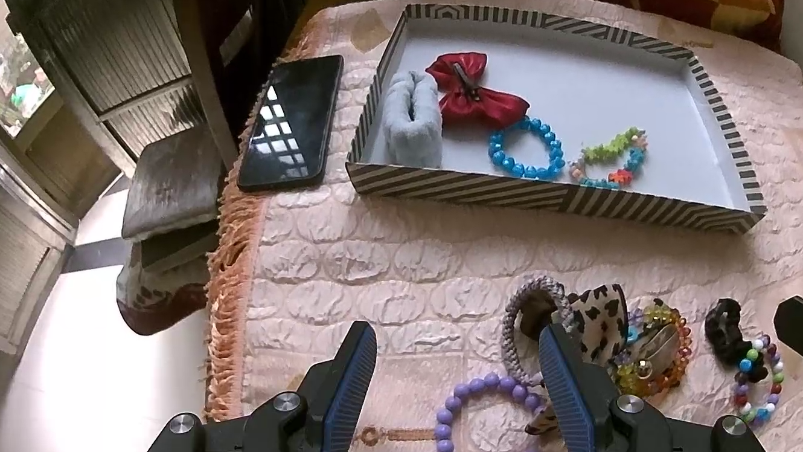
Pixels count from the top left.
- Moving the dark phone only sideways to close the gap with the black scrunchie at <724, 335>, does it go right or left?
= right
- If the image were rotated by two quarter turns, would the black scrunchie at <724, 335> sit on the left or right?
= left
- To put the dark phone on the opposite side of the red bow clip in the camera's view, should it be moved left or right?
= right
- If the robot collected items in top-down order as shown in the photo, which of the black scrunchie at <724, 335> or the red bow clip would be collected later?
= the black scrunchie
